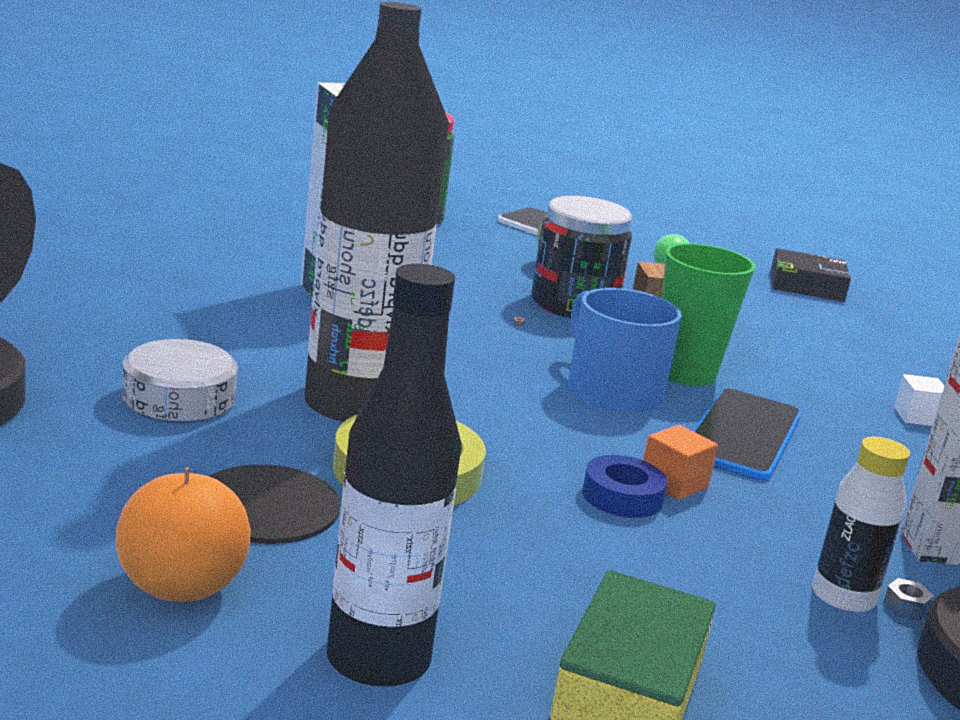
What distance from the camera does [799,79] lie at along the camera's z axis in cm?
277.7

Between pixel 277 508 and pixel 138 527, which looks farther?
pixel 277 508

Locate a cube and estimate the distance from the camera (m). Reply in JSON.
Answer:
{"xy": [918, 399], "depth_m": 1.137}

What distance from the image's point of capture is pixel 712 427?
1.063m

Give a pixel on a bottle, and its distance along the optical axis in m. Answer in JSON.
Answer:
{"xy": [373, 209], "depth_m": 0.934}

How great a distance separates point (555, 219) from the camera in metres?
1.250

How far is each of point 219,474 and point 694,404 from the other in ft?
1.417

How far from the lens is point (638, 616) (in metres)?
0.736

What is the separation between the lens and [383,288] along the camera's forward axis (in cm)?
95.9

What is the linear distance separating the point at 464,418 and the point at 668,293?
230mm

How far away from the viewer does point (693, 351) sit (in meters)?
1.141

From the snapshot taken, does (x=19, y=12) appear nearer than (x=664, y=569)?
No

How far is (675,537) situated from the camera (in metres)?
0.906

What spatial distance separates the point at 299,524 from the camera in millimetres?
848

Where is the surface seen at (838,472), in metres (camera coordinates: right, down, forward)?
(0.286, 0.090, 1.036)

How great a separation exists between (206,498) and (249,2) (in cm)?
220.4

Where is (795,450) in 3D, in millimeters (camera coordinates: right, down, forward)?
(259, 74, 1063)

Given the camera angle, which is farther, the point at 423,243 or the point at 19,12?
the point at 19,12

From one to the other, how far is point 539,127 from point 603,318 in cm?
101.5
